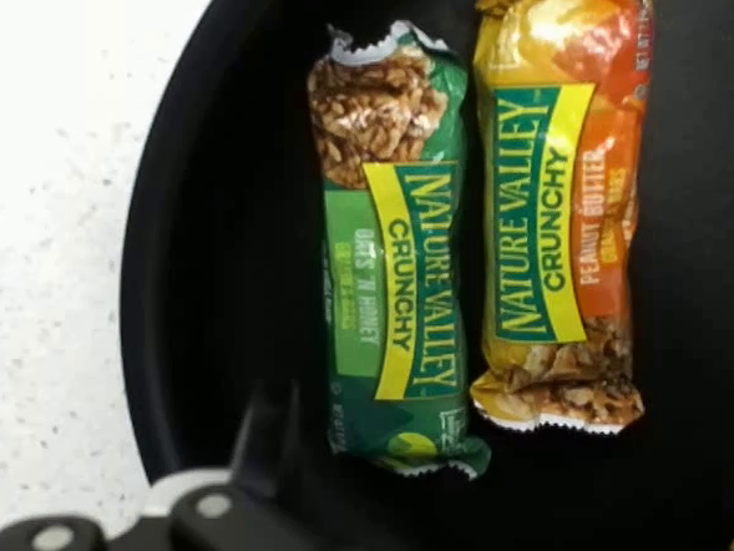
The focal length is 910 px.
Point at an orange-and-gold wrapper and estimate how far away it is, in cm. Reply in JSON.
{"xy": [566, 18], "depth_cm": 21.8}
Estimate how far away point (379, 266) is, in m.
0.241
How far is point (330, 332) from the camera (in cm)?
25.3
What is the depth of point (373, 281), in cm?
24.3
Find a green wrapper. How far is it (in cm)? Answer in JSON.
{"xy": [389, 86], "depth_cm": 23.1}
